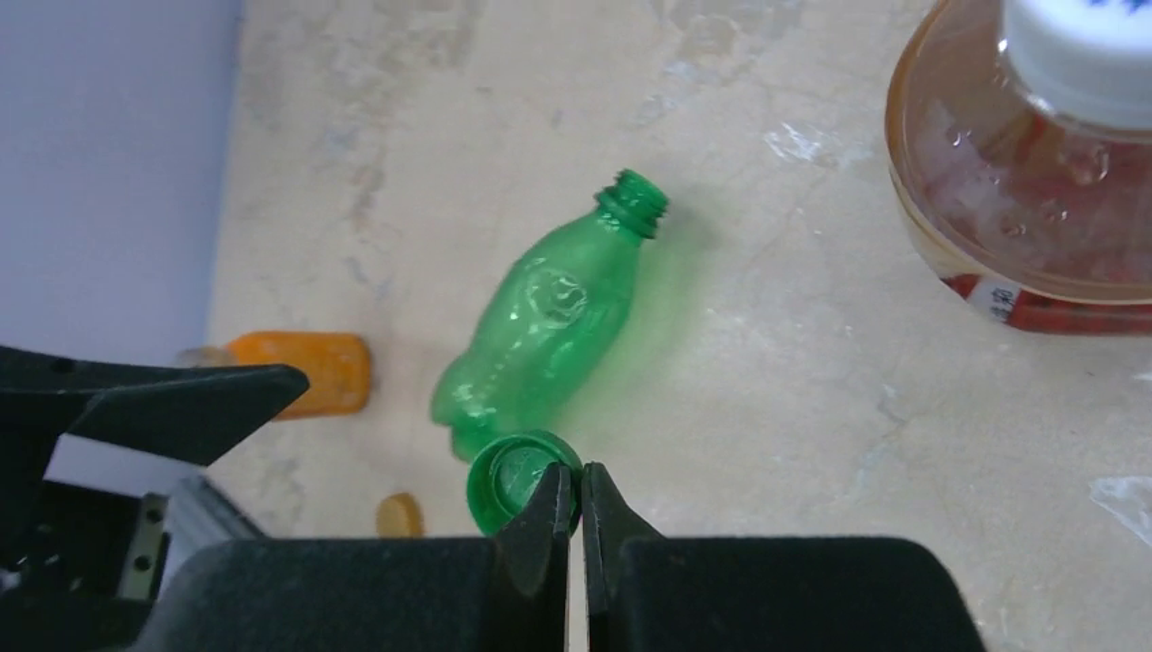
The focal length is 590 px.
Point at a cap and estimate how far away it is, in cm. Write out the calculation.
Pixel: (510, 465)
Edges: (469, 505), (559, 439)
Apparent size = √((559 − 469)² + (505 − 439)²) = 112 px
Physical size ≈ 2.9 cm
Distance = focal length × physical size ÷ apparent size = 590 × 2.9 ÷ 112 = 15.3 cm
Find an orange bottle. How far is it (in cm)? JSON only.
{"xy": [329, 356], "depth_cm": 41.1}
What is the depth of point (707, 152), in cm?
27.3
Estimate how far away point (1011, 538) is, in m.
0.20
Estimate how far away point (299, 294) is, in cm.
51.5
